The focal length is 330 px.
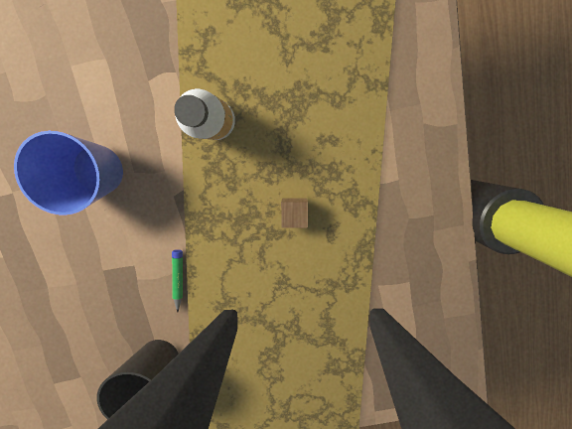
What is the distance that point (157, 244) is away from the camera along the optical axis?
1.557 feet

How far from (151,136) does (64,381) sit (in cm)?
39.9

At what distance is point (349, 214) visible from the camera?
45.3 centimetres

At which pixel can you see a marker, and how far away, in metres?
[177,277], 0.469 metres

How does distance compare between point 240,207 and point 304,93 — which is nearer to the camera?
point 304,93

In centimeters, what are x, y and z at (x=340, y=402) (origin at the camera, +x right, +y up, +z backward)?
(8.5, -29.3, -51.2)

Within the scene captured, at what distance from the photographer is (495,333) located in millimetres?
1157

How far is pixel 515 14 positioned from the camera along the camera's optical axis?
957mm

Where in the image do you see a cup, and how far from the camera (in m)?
(65,172), 0.440 m

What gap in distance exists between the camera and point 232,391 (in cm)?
51.4

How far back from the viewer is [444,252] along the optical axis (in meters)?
0.461

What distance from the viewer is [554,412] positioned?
1212 mm

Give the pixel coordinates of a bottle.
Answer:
(204, 115)

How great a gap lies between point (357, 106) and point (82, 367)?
0.550 metres

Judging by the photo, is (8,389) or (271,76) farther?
(8,389)

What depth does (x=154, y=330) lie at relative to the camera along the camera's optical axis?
50.1 centimetres

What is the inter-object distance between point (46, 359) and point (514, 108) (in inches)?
51.16

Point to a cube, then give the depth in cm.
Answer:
(294,213), 42.2 cm

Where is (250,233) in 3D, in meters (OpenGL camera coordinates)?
(-0.048, -0.026, -0.464)

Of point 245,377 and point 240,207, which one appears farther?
point 245,377

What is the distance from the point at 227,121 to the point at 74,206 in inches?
8.12
